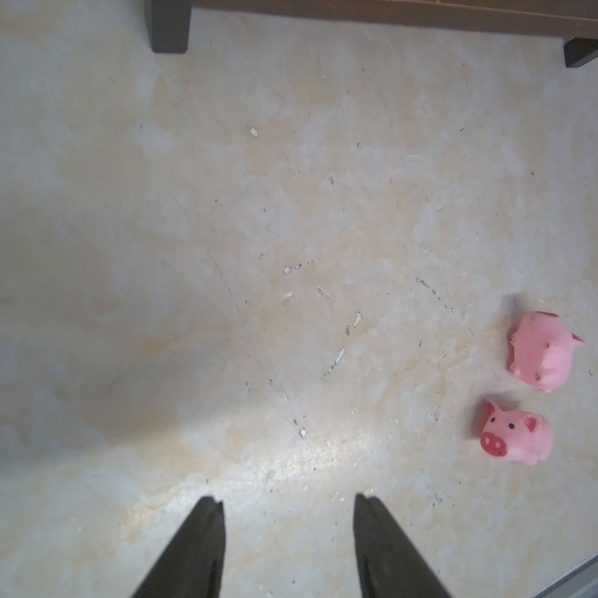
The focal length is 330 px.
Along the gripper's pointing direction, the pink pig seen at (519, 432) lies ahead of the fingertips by 8 centimeters.
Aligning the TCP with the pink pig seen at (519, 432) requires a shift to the right.
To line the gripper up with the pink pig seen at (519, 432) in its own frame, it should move 14 centimeters right and 6 centimeters down.
